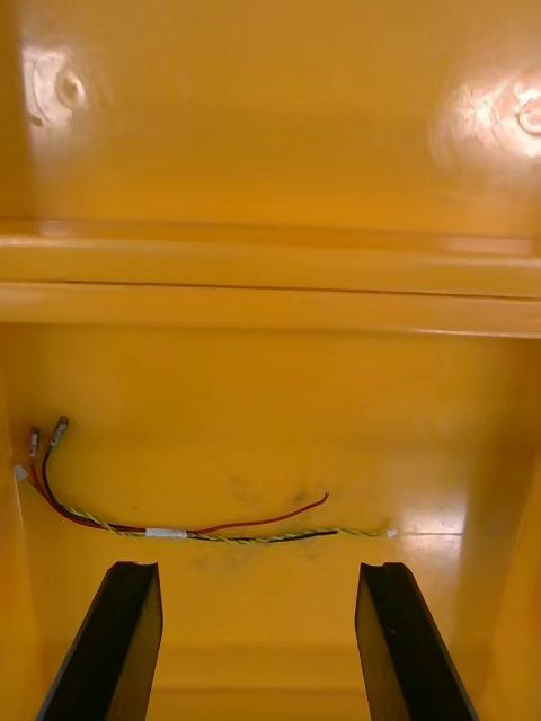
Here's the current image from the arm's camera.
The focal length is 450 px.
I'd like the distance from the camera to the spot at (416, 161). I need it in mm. 205 millimetres
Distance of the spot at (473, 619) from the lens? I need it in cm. 29.1 centimetres
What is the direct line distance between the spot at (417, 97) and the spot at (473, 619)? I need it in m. 0.312 metres
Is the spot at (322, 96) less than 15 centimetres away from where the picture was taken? no
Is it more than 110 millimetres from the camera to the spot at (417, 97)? yes
